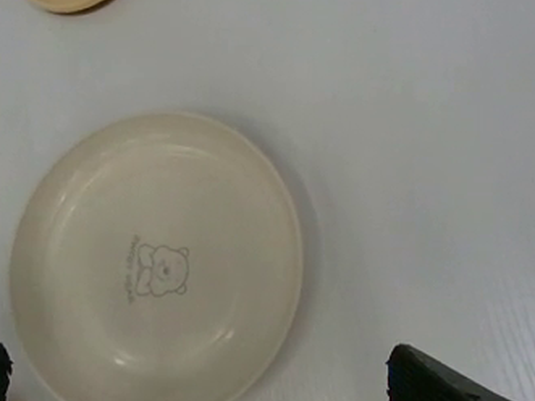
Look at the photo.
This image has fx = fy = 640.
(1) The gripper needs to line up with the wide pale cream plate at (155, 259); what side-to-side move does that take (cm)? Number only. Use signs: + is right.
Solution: -3.0
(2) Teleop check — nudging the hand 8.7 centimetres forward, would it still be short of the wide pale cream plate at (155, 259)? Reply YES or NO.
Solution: YES
